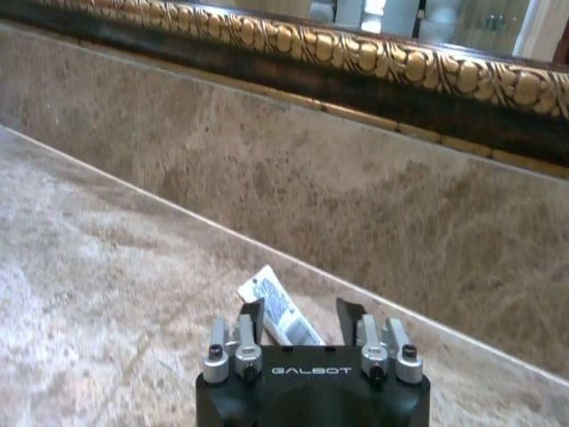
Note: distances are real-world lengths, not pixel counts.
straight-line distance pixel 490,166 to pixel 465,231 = 4.5 centimetres.
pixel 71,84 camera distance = 40.6 centimetres.
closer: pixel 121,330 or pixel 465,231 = Pixel 121,330.
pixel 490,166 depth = 23.6 centimetres.
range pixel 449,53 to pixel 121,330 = 28.9 centimetres.
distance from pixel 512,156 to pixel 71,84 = 52.6 centimetres.
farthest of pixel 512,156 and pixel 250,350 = Pixel 512,156.
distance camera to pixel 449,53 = 22.4 centimetres.
